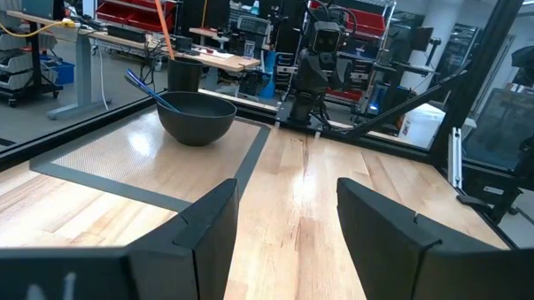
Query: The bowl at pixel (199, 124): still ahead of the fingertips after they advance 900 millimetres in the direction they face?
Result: No.
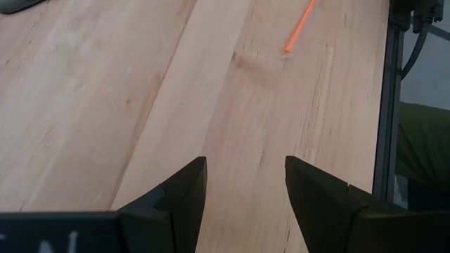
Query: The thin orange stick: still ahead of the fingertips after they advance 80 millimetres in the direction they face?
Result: Yes.
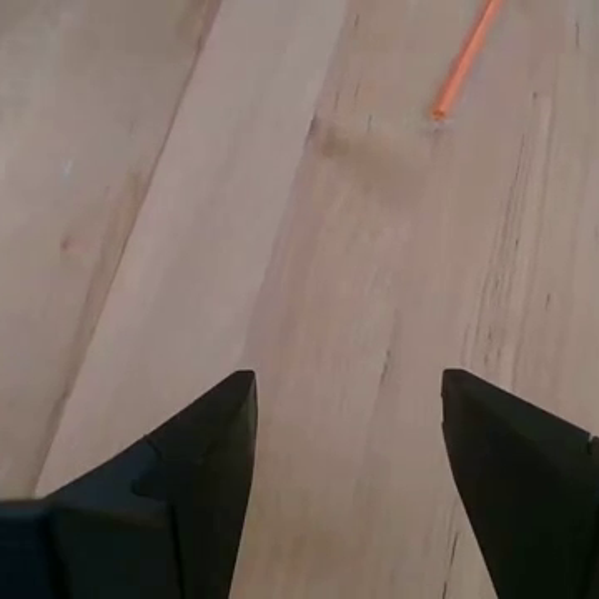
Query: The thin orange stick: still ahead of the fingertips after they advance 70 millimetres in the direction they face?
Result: Yes.
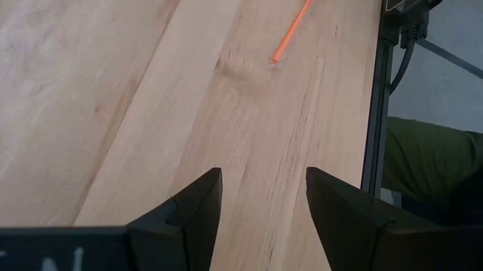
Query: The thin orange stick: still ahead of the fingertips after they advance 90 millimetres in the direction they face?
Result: Yes.
